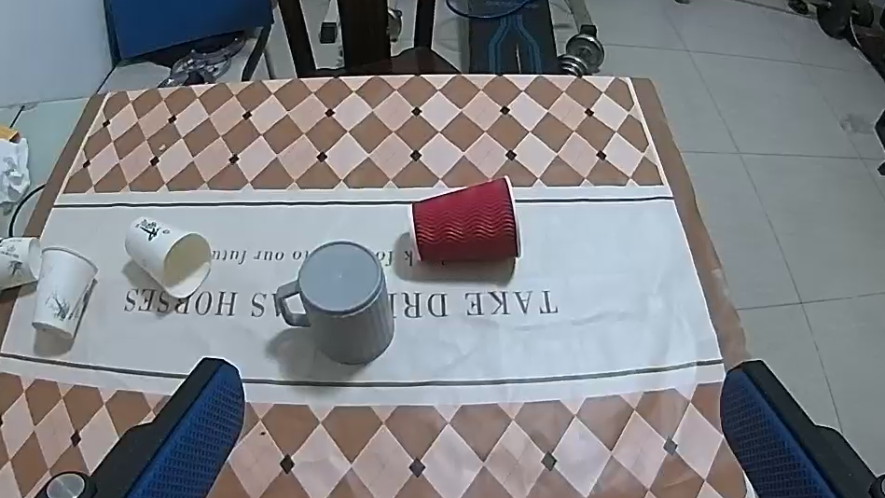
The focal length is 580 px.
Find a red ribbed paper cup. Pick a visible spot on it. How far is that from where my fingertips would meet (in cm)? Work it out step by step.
Where the fingertips would meet: at (484, 359), depth ≈ 12.9 cm
Red ribbed paper cup: at (469, 220), depth ≈ 57.1 cm
Forward = object depth - fingertip depth = 57.1 - 12.9 = 44.2 cm
Right of the fingertips ≈ -1.2 cm
Down from the fingertips ≈ -1.7 cm
Total distance = √(forward² + right² + down²) = √(44.2² + (-1.2)² + (-1.7)²) = 44.2 cm
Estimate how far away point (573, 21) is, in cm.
218.0
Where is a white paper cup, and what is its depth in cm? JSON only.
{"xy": [169, 255], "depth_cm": 53.4}
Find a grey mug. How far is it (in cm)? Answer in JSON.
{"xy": [341, 301], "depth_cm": 47.1}
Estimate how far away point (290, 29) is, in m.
1.22
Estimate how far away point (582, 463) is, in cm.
48.4
